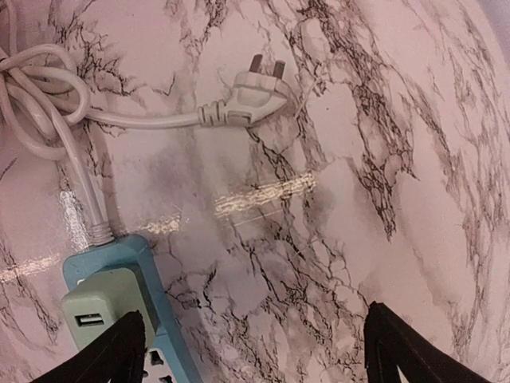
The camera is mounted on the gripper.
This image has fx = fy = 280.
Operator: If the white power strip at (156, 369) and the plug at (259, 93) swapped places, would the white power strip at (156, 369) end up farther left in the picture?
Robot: No.
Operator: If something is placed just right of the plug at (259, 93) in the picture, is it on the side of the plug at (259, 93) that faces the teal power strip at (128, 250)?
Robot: No.
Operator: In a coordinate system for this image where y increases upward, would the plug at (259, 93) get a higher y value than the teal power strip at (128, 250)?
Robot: Yes.
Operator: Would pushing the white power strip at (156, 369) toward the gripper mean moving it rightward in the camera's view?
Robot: Yes.
